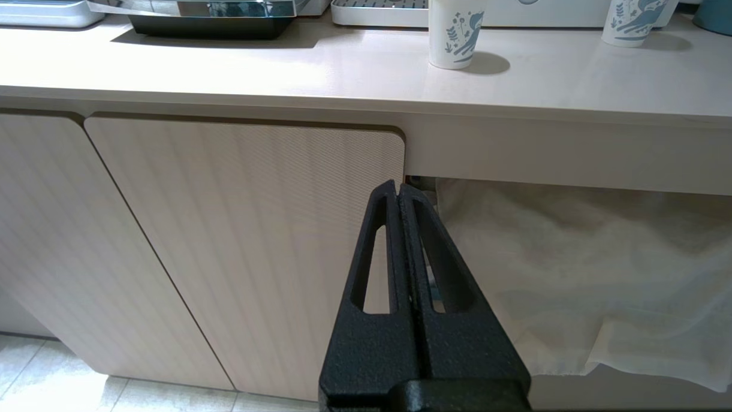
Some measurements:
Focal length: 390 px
Between the spot at [254, 394] and the cabinet door at [243, 243], which is nearer the lens?

The cabinet door at [243, 243] is nearer the lens.

Depth reading at the spot at [270, 111] (mm)?

455 mm, roughly.

Relative to the camera, is the spot at [407, 18] farther off than the spot at [377, 147]?

Yep.

Say which is nearer to the lens: the spot at [612, 216] or the spot at [612, 155].

It looks like the spot at [612, 155] is nearer.

